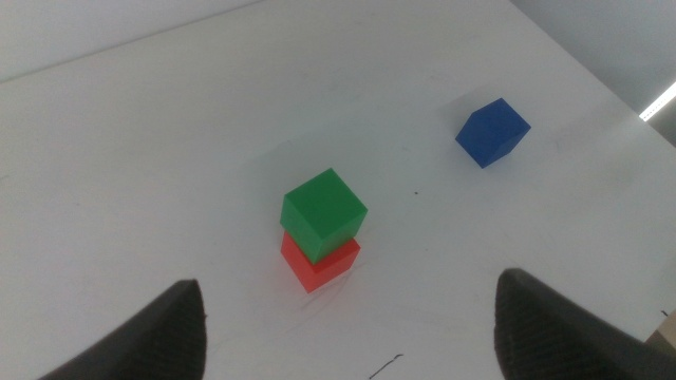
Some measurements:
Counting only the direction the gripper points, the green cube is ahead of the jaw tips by ten inches.
